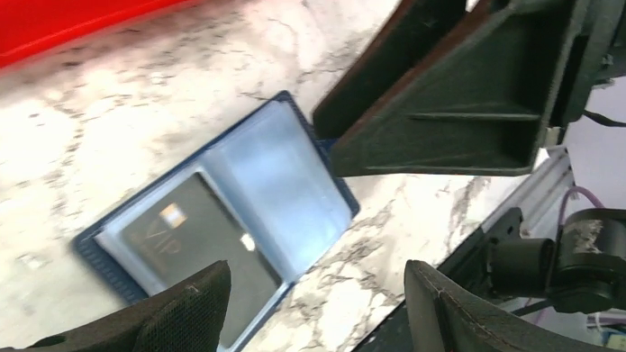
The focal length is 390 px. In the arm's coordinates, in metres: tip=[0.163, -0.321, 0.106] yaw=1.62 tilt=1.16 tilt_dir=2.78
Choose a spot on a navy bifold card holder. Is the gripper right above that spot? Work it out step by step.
Navy bifold card holder: pixel (249, 206)
Going straight down, the gripper lands at: (206, 268)
Gap right in the picture: about 0.020 m
Gap up in the picture: about 0.036 m
Picture right, in the arm's axes = (cos(yaw), sin(yaw)) = (cos(1.62), sin(1.62)) = (-0.049, 0.999)
Picture up, in the arm's axes = (-sin(yaw), cos(yaw)) = (-0.999, -0.049)
Move = gap right * picture right + gap up * picture up = 0.020 * (-0.049, 0.999) + 0.036 * (-0.999, -0.049) = (-0.037, 0.018) m
Goal = tip + move = (0.163, -0.321) + (-0.037, 0.018) = (0.126, -0.303) m
Length of the move = sqrt((-0.037)^2 + 0.018^2) = 0.041 m
Lined up (within 0.02 m)? 0.041 >= 0.02, so no
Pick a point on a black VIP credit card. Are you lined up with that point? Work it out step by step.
Black VIP credit card: pixel (185, 235)
Going straight down, the gripper lands at: (206, 268)
Gap right in the picture: about -0.017 m
Gap up in the picture: about 0.018 m
Picture right, in the arm's axes = (cos(yaw), sin(yaw)) = (cos(1.62), sin(1.62)) = (-0.049, 0.999)
Picture up, in the arm's axes = (-sin(yaw), cos(yaw)) = (-0.999, -0.049)
Move = gap right * picture right + gap up * picture up = -0.017 * (-0.049, 0.999) + 0.018 * (-0.999, -0.049) = (-0.017, -0.018) m
Goal = tip + move = (0.163, -0.321) + (-0.017, -0.018) = (0.146, -0.339) m
Length of the move = sqrt((-0.017)^2 + (-0.018)^2) = 0.025 m
Lined up (within 0.02 m)? 0.025 >= 0.02, so no
